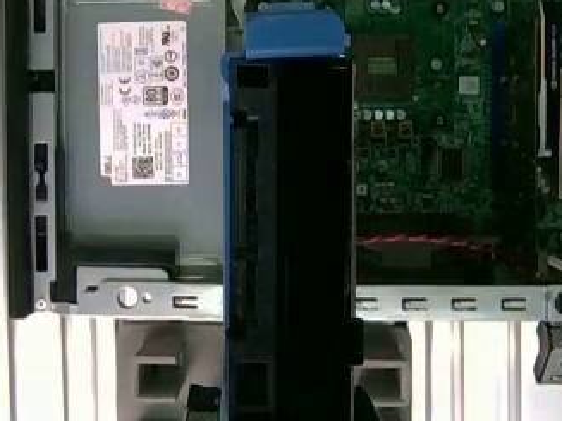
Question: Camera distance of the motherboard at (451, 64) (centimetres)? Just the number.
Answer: 45.3

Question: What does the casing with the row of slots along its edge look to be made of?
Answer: bare metal

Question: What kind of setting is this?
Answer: It's looking down into an opened desktop computer case, with a white ribbed surface beneath it.

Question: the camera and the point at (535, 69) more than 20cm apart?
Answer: Yep.

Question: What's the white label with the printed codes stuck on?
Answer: the grey metal box

